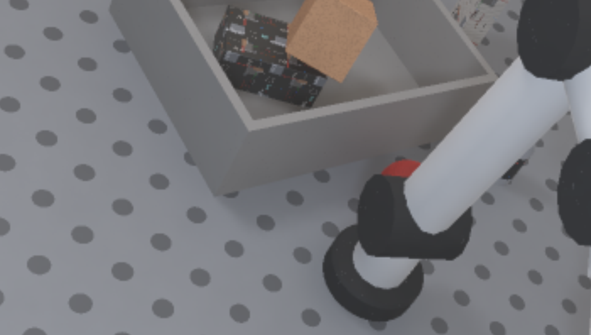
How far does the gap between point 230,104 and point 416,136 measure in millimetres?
317

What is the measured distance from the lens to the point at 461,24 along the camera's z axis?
146.0 centimetres

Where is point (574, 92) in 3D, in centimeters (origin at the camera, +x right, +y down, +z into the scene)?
(23.2, -6.2, 81.6)

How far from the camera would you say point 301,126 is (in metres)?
1.15

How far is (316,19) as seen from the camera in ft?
3.88

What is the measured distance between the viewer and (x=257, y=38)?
4.218 ft

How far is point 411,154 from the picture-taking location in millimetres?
1349

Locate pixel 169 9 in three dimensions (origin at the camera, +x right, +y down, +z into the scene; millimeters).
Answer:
(-144, -183, 1186)

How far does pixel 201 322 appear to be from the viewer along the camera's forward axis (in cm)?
107.8

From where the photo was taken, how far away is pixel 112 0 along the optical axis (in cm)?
129.7

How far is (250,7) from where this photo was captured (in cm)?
141.0

